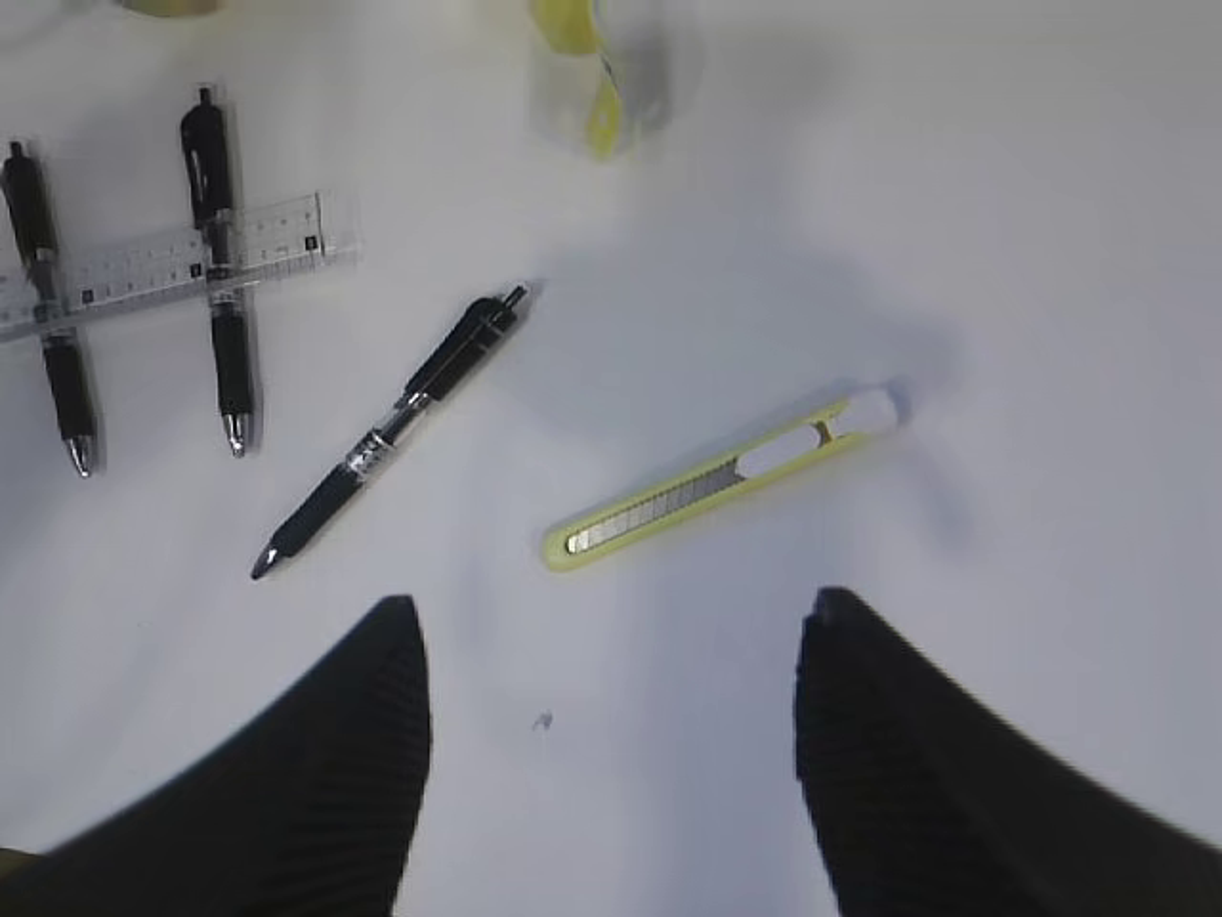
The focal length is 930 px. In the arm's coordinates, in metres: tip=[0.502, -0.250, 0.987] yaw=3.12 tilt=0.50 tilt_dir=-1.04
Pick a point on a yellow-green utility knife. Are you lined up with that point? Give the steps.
Yellow-green utility knife: pixel (842, 425)
Spot straight below the gripper: (757, 495)
Offset right in the image ≈ 0.027 m
Offset up in the image ≈ 0.024 m
Image right, in the arm's axes = (cos(yaw), sin(yaw)) = (cos(3.12), sin(3.12)) = (-1.000, 0.022)
Image up, in the arm's axes = (-sin(yaw), cos(yaw)) = (-0.022, -1.000)
Move = offset right × image right + offset up × image up = 0.027 × (-1.000, 0.022) + 0.024 × (-0.022, -1.000) = (-0.028, -0.023) m
New position = tip + move = (0.502, -0.250) + (-0.028, -0.023) = (0.474, -0.273) m
Distance to move = √((-0.028)² + (-0.023)²) = 0.036 m
Lined up (within 0.02 m)? 0.036 ≥ 0.02, so no
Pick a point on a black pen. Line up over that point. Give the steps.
Black pen: pixel (205, 148)
Spot straight below the gripper: (757, 495)
Offset right in the image ≈ -0.216 m
Offset up in the image ≈ 0.132 m
Image right, in the arm's axes = (cos(yaw), sin(yaw)) = (cos(3.12), sin(3.12)) = (-1.000, 0.022)
Image up, in the arm's axes = (-sin(yaw), cos(yaw)) = (-0.022, -1.000)
Move = offset right × image right + offset up × image up = -0.216 × (-1.000, 0.022) + 0.132 × (-0.022, -1.000) = (0.213, -0.137) m
New position = tip + move = (0.502, -0.250) + (0.213, -0.137) = (0.715, -0.387) m
Distance to move = √(0.213² + (-0.137)²) = 0.253 m
Lined up to begin with (within 0.02 m)? 0.253 ≥ 0.02, so no
